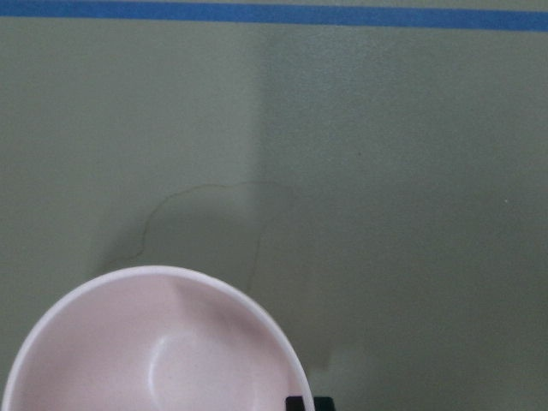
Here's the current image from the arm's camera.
is the point at [11, 76] closer than 300 millimetres to the camera
Options: Yes | No
Answer:
Yes
If I'm looking through this camera, how far away is the point at [68, 89]?
Options: 218 millimetres | 73 millimetres | 126 millimetres
Answer:
218 millimetres
Depth of the point at [56, 181] from the viewer?
Options: 101 millimetres | 215 millimetres
Answer:
215 millimetres
